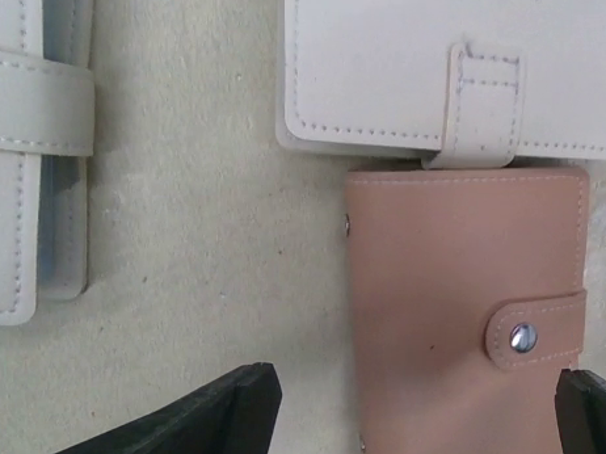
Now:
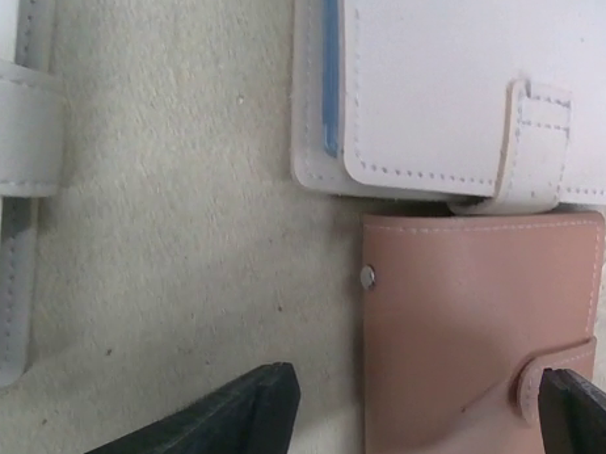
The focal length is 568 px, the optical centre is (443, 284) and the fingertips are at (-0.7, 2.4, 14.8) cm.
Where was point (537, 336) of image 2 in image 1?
[511, 285]
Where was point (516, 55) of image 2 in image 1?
[460, 19]
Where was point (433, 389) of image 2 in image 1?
[403, 326]
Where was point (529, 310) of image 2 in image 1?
[501, 259]
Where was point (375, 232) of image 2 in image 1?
[349, 185]
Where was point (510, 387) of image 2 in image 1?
[480, 330]
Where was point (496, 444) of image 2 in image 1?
[470, 383]
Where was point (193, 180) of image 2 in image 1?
[203, 145]
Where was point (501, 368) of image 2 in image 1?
[471, 312]
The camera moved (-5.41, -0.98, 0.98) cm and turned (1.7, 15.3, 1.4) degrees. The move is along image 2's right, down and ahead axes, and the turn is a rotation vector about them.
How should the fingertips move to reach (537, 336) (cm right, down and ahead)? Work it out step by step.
Match in image 1: (511, 285)
Lens distortion: small
Without the rotation = (511, 285) rotated by (-1.7, -15.3, -1.4) degrees = (359, 302)
Disparity in x = 359 - 537 = -178 px
Pixels from centre = 359 - 443 = -84 px
Depth = (focal length · move right - pixels from centre · move ahead) / disparity = (568 · (-5.41) - (-84) · 0.98) / (-178) = (-3072.88 - (-82.32)) / (-178) = -2990.56 / (-178) = 16.8 cm
Right of the camera = (x - centre x) · depth / focal length = (537 - 443) · 16.8 / 568 = 2.8 cm
Down from the camera = (y - centre y) · depth / focal length = (336 - 284) · 16.8 / 568 = 1.5 cm
Offset = (right, down, depth) - fingertips = (2.8, 1.5, 16.8) - (-0.7, 2.4, 14.8) = (3.5, -0.9, 2.0) cm
Is that point where the fingertips would close? no
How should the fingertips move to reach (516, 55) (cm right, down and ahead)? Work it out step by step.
Match in image 1: (460, 19)
Lens distortion: small
Without the rotation = (460, 19) rotated by (-1.7, -15.3, -1.4) degrees = (300, 33)
Disparity in x = 300 - 516 = -216 px
Pixels from centre = 300 - 443 = -143 px
Depth = (focal length · move right - pixels from centre · move ahead) / disparity = (568 · (-5.41) - (-143) · 0.98) / (-216) = (-3072.88 - (-140.14)) / (-216) = -2932.74 / (-216) = 13.6 cm
Right of the camera = (x - centre x) · depth / focal length = (516 - 443) · 13.6 / 568 = 1.7 cm
Down from the camera = (y - centre y) · depth / focal length = (55 - 284) · 13.6 / 568 = -5.5 cm
Offset = (right, down, depth) - fingertips = (1.7, -5.5, 13.6) - (-0.7, 2.4, 14.8) = (2.4, -7.9, -1.2) cm
Is that point where the fingertips would close? no
